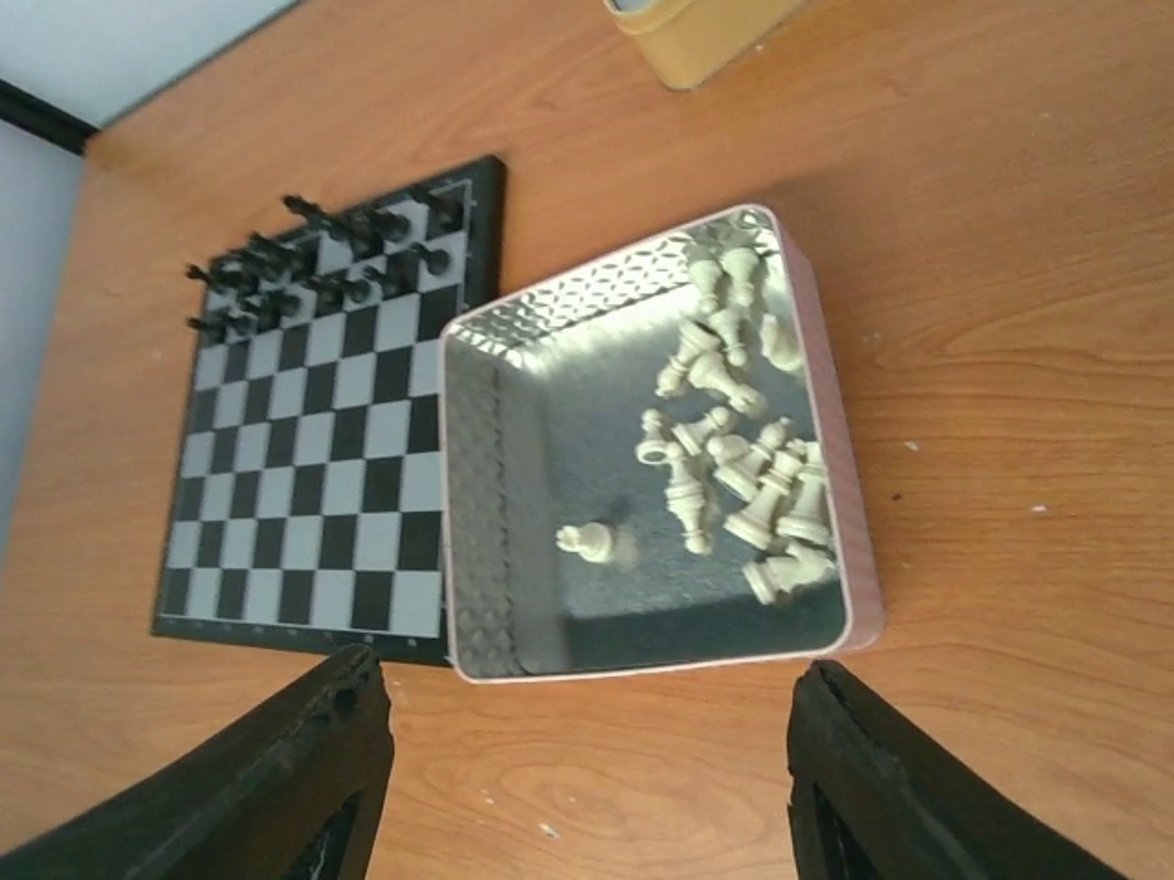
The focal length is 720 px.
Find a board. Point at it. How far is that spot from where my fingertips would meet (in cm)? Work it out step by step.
Where the fingertips would meet: pixel (597, 681), depth ≈ 9.6 cm
Board: pixel (307, 508), depth ≈ 42.8 cm
Forward = object depth − fingertip depth = 42.8 − 9.6 = 33.2 cm
Right of the fingertips ≈ -16.8 cm
Down from the fingertips ≈ 1.1 cm
Total distance = √(forward² + right² + down²) = √(33.2² + (-16.8)² + 1.1²) = 37.2 cm
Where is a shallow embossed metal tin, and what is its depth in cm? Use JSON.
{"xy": [553, 367], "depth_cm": 37.0}
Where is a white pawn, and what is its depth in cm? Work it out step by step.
Location: (593, 539)
Edge pixels: (556, 543), (613, 543)
Apparent size = 613 − 556 = 57 px
Actual size ≈ 2.7 cm
Depth = focal length × actual size ÷ apparent size = 720 × 2.7 ÷ 57 = 34.1 cm
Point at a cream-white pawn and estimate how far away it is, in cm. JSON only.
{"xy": [699, 340], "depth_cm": 31.0}
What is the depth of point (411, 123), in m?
0.48
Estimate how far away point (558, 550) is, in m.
0.34
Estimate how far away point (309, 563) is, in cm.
41.9
